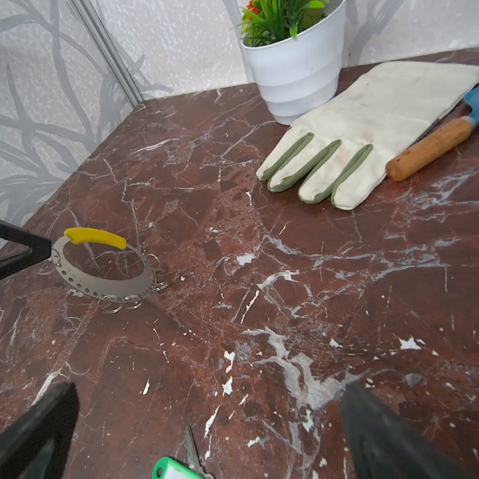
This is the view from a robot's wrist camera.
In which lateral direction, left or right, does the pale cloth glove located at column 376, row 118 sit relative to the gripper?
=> right
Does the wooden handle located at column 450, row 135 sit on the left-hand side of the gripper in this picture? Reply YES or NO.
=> NO
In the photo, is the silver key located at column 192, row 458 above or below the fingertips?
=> below
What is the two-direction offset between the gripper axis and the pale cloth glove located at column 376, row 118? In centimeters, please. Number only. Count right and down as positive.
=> (21.1, -6.5)
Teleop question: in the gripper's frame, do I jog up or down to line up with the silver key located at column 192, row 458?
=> down
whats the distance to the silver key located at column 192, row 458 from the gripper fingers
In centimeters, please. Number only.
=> 15.9
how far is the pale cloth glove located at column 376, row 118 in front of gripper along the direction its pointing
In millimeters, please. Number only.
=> 290
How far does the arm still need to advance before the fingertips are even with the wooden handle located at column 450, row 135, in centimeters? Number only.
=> 21.4
